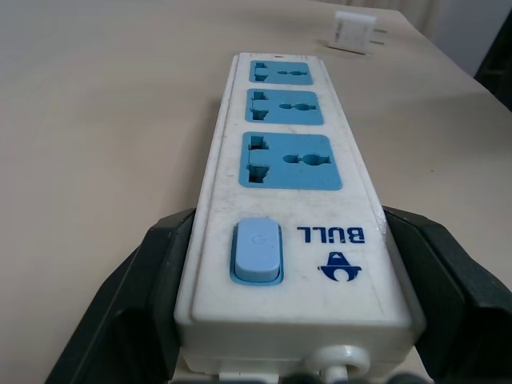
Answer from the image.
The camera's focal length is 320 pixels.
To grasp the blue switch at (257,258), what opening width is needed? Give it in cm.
Maybe 1.1 centimeters.
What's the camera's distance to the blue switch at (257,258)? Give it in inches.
The camera is 2.9 inches from the blue switch at (257,258).
